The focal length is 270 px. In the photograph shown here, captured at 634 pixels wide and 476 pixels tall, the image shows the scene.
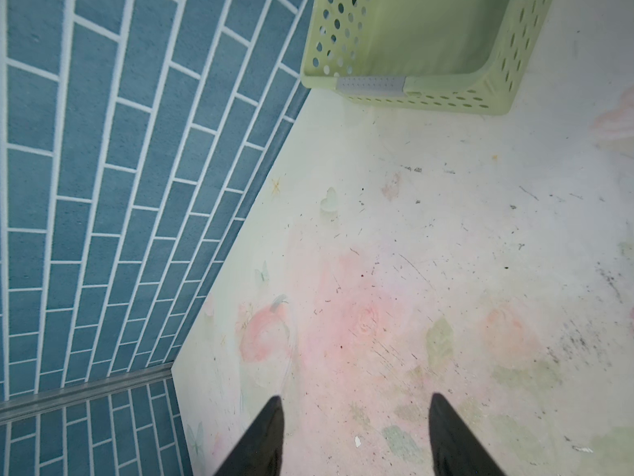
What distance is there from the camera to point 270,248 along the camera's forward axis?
49.4cm

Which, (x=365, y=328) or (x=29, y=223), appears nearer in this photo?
(x=365, y=328)

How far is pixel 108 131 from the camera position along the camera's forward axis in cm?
38.6

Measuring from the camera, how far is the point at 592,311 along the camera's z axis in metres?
0.180

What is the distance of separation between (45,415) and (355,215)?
0.827 metres

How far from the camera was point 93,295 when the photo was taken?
1.847 ft

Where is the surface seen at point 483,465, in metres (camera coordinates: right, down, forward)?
(0.039, 0.050, 0.058)

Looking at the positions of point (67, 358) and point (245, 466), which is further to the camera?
point (67, 358)

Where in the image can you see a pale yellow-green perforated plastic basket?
(441, 96)

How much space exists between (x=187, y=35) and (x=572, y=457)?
536mm

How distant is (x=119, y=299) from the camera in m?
0.599

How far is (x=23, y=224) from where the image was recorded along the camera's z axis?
1.386 ft

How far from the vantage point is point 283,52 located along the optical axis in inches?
16.06

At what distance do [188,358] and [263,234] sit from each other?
0.446 m

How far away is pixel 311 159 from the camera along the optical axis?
0.425 meters

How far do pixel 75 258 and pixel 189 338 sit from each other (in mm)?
335

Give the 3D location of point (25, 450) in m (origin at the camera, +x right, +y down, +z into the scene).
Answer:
(-0.598, 0.411, 0.630)

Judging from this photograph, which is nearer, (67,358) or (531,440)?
(531,440)
